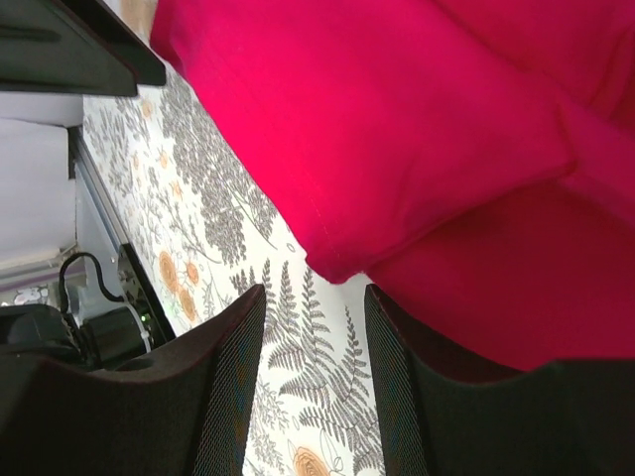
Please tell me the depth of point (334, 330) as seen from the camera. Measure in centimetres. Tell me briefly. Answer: Around 19.4 centimeters.
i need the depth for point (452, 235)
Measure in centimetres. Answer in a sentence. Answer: It's 12.6 centimeters away.
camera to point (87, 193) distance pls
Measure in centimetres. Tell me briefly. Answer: Looks like 53.7 centimeters.
